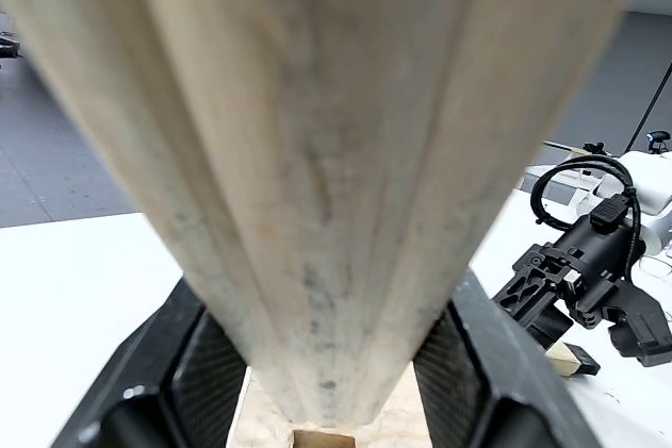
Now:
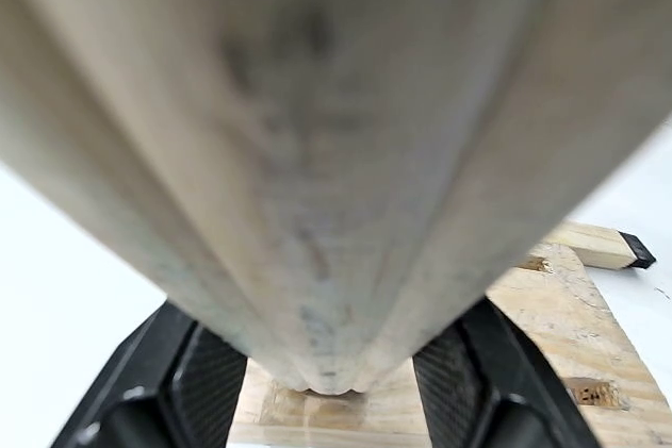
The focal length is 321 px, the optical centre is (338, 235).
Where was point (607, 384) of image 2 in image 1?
hidden
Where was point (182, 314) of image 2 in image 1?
on the gripper
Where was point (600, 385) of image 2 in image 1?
hidden
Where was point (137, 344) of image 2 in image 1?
on the gripper
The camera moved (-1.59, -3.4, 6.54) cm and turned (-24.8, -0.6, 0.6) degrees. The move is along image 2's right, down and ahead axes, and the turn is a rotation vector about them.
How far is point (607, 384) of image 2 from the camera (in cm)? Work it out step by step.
Match in image 1: hidden, so can't triangulate
Depth ≈ 12.7 cm
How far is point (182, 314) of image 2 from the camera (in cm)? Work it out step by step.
Match in image 1: it moves with the camera, so can't triangulate
Depth ≈ 6.4 cm
